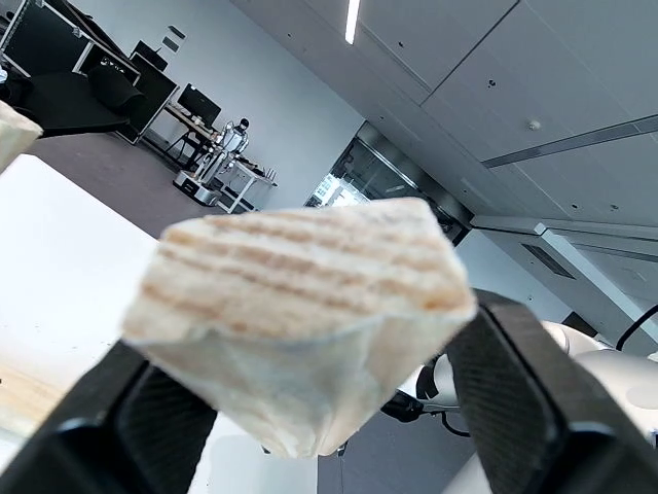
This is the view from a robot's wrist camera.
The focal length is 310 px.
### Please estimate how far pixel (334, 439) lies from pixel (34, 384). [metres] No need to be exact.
about 0.32 metres

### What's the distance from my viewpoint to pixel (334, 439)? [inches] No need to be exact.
about 4 inches

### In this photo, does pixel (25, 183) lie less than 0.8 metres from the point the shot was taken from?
yes

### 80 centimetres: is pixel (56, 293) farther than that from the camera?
no

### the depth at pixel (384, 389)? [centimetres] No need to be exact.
about 7 centimetres

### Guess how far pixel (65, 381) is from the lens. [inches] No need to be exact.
about 11 inches

